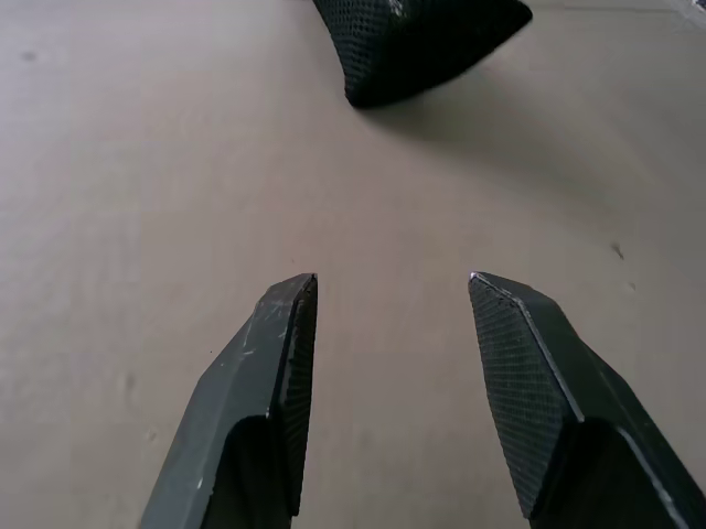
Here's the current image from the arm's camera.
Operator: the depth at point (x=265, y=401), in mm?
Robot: 61
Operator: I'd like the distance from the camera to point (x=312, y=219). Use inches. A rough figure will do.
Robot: 7
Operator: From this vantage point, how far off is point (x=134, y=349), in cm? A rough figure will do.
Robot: 13
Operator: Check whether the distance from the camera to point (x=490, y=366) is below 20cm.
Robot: Yes.
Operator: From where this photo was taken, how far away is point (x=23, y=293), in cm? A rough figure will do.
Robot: 13
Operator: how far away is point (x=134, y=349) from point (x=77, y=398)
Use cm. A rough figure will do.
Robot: 2
